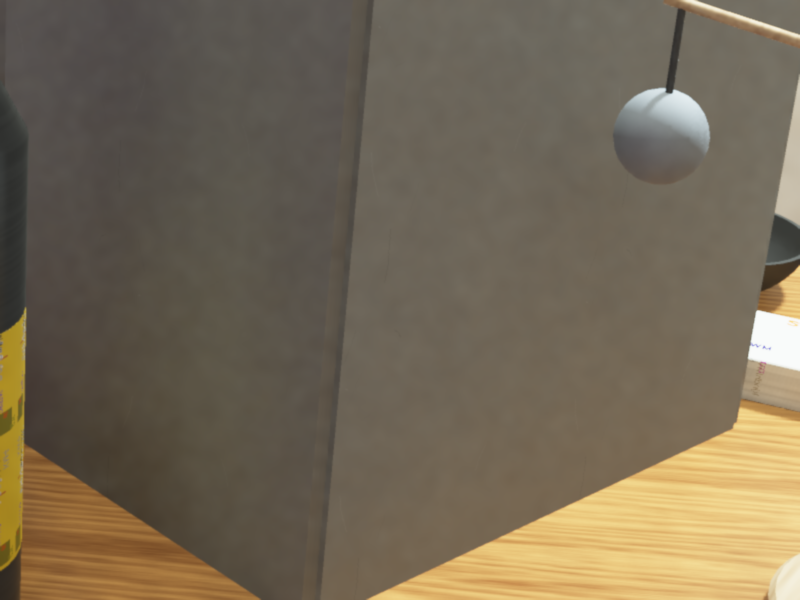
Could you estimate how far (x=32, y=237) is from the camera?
1018 millimetres

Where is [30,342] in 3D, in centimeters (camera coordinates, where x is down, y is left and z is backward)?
(2.2, 19.0, -104.1)

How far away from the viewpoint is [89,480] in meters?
1.033

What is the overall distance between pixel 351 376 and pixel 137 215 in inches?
5.43

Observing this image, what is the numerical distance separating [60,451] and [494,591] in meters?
0.239

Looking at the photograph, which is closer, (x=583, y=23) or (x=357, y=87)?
(x=357, y=87)

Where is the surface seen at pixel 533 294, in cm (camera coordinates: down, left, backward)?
(-0.3, -6.4, -97.2)

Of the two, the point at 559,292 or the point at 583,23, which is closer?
the point at 583,23

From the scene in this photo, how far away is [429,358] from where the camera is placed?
0.930 m

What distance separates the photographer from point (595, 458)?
3.493 feet

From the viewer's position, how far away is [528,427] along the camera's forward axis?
100.9 cm

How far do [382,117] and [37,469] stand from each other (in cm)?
31.3

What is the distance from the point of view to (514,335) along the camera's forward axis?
972 mm

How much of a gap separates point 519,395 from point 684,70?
179 millimetres

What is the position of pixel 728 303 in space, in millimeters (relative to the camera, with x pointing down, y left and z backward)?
(2, -179, -1107)

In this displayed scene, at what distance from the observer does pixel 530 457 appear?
1020 millimetres

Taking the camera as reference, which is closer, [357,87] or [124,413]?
[357,87]

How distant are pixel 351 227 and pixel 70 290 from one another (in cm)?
20.5

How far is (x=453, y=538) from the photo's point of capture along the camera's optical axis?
0.996m

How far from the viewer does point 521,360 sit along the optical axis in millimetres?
984

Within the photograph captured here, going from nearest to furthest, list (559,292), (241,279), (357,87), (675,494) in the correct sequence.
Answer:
(357,87), (241,279), (559,292), (675,494)

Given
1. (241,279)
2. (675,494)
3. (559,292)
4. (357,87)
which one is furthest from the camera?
(675,494)

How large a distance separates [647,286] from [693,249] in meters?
0.038
